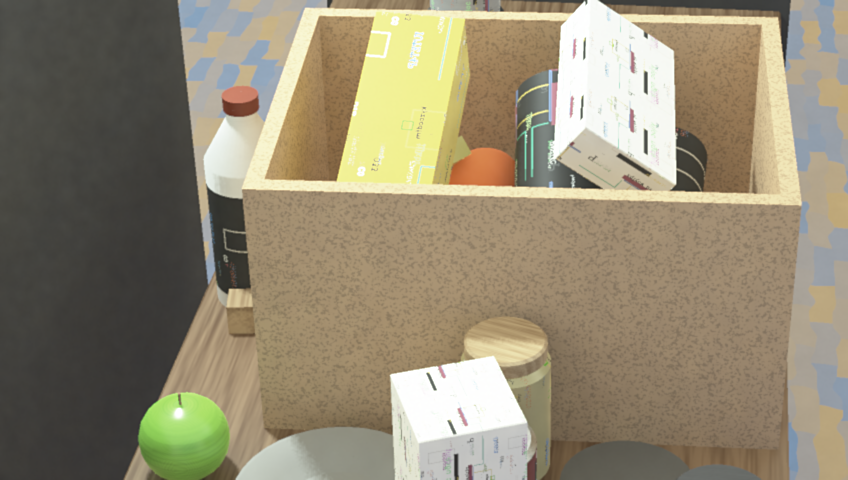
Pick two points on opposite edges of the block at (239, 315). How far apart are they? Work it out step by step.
True size ≈ 3.7 cm
Edges: (237, 289), (241, 333)
Size in the image = √((241 − 237)² + (333 − 289)²) = 44 px
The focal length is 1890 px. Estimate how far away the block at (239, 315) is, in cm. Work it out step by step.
Depth = focal length × true size ÷ size in the image = 1890 × 3.7 ÷ 44 = 158.9 cm
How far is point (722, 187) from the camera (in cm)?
165.8
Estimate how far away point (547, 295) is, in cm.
139.2
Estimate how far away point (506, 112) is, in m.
1.639
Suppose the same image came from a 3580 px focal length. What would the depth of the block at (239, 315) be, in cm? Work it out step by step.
Depth = focal length × true size ÷ size in the image = 3580 × 3.7 ÷ 44 = 301.0 cm
